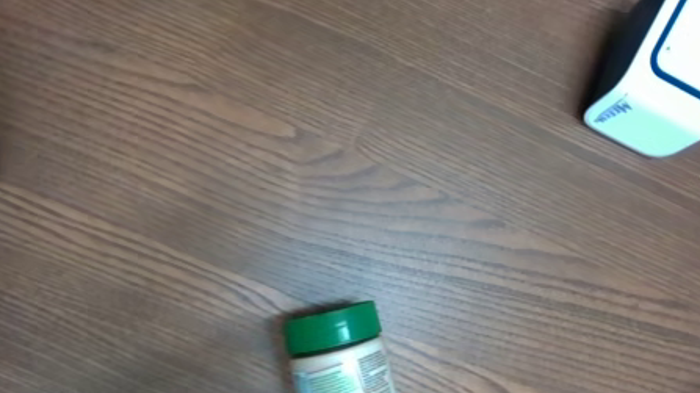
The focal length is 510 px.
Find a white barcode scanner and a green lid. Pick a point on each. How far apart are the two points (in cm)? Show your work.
White barcode scanner: at (688, 47), depth: about 38.2 cm
Green lid: at (335, 329), depth: about 32.5 cm
Gap in the image plane: about 33.8 cm
Depth gap = 38.2 - 32.5 = 5.7 cm
Distance = sqrt(gap in the image plane^2 + depth gap^2) = sqrt(33.8^2 + 5.7^2) = 34.3 cm
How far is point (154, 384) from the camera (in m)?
0.363
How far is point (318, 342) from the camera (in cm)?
32.5
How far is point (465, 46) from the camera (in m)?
0.429
